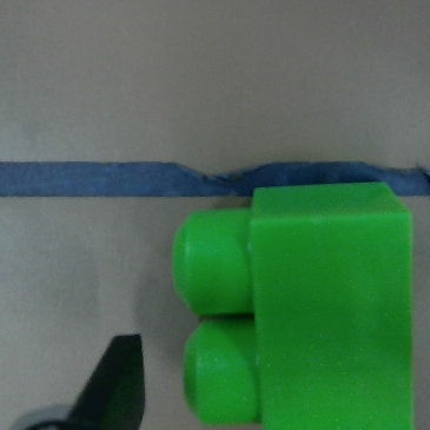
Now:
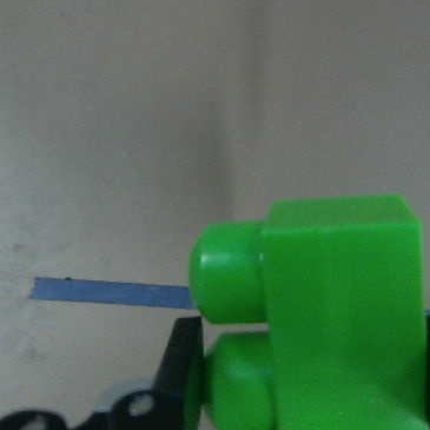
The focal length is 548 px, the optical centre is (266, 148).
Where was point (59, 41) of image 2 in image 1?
out of view
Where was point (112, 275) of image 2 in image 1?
[43, 151]
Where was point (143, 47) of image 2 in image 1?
out of view
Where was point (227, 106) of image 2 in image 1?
out of view
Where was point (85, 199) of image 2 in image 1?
out of view
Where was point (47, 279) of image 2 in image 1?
out of view
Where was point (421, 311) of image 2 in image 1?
moved
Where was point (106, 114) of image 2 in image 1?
out of view
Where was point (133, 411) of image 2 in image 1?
on the gripper
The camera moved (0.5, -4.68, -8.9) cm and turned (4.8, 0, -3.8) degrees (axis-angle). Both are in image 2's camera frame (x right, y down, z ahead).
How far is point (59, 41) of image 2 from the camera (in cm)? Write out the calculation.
Match in image 1: out of view, so can't triangulate
Depth by eye ~ 23.4 cm
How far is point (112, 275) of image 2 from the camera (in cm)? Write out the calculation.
Match in image 1: (43, 151)
Lens distortion: small
With the camera's turn undone = (43, 151) rotated by (-4.8, 0, 3.8) degrees = (41, 182)
Shift in y = 182 - 275 = -93 px
Pixels from centre = 182 - 148 = 34 px
Depth = (focal length * move down - pixels from centre * move ahead) / shift = (548 * (-4.68) - 34 * (-8.9)) / (-93) = (-2564.64 - (-302.6)) / (-93) = -2262.04 / (-93) = 24.3 cm
